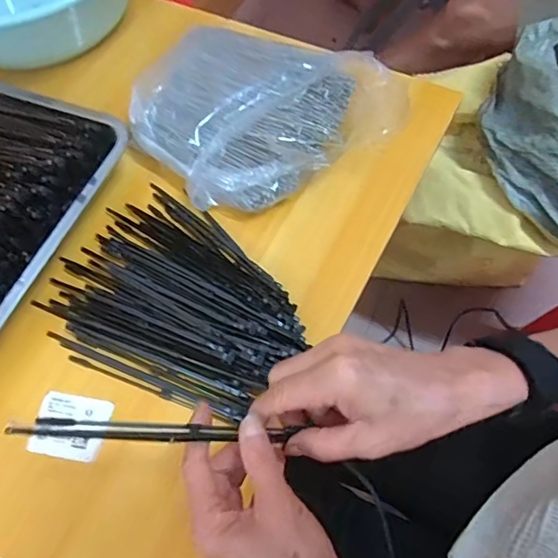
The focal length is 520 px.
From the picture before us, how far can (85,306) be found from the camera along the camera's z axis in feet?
1.450

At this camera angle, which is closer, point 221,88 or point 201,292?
point 201,292

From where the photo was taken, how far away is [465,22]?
2.860 ft

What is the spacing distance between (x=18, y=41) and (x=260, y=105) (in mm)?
324

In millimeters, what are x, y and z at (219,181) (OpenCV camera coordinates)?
(-56, -89, 473)

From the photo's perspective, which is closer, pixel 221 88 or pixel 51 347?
pixel 51 347

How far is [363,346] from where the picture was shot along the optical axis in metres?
0.303

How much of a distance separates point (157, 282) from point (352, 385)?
0.749 feet

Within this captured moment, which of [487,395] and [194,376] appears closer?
[487,395]

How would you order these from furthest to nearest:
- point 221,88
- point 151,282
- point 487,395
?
point 221,88
point 151,282
point 487,395

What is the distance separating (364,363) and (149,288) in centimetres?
22.9

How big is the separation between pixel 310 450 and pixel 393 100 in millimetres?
397

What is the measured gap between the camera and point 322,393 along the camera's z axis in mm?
294

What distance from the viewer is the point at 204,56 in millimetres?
551

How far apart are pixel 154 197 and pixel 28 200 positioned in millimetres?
118

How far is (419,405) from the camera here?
29.3 cm

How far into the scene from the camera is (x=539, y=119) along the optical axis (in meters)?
0.636

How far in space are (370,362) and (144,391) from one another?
0.673 feet

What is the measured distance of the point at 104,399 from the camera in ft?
1.348

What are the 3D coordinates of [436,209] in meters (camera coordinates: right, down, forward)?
(0.206, -0.090, 0.708)

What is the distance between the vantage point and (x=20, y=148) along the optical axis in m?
0.463

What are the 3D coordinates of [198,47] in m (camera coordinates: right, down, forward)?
(-0.089, -0.247, 0.555)

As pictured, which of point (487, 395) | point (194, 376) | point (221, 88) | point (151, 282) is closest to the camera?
point (487, 395)
